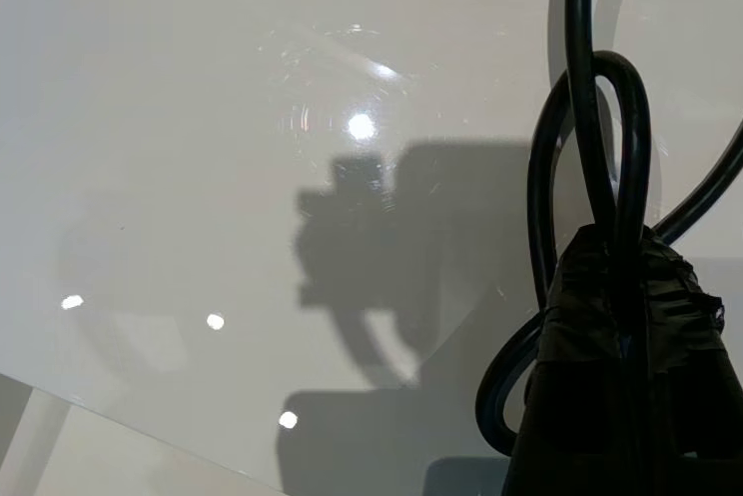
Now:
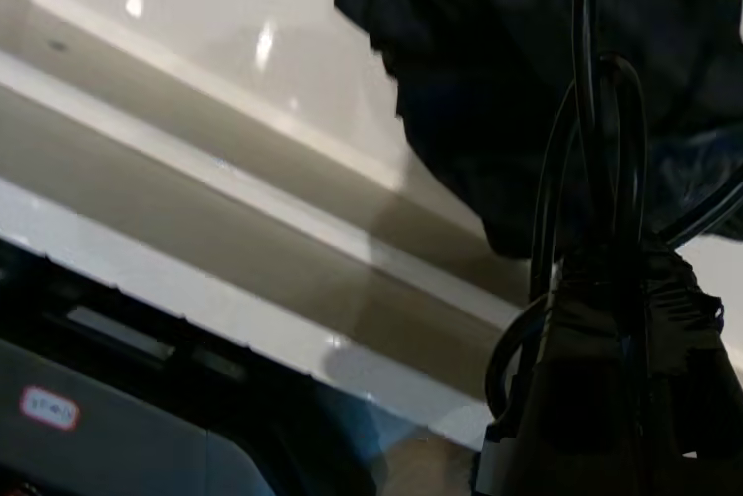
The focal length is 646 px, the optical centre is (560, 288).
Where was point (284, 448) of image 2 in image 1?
out of view
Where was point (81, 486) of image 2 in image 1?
out of view
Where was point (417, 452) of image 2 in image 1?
out of view
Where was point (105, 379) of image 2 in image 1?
out of view
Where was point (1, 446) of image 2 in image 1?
out of view
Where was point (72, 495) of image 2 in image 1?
out of view
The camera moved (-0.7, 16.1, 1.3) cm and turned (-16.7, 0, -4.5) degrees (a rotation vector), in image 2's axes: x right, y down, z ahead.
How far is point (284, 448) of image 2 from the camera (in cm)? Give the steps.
Same point in image 1: out of view, so can't triangulate
Estimated depth ≈ 42.7 cm
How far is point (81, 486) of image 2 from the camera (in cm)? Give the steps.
Same point in image 1: out of view, so can't triangulate
Estimated depth ≈ 42.5 cm
